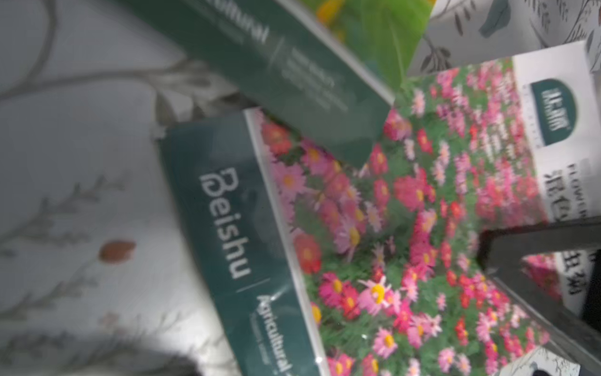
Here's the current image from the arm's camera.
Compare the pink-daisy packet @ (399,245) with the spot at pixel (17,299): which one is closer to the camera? spot at pixel (17,299)
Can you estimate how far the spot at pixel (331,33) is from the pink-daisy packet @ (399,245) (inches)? 2.6
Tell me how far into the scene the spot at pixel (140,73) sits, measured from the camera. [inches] 3.2
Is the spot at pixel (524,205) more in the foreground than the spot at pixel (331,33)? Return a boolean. false
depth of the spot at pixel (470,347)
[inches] 4.4
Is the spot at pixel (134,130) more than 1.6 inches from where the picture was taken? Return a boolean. true
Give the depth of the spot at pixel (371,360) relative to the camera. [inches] 4.0
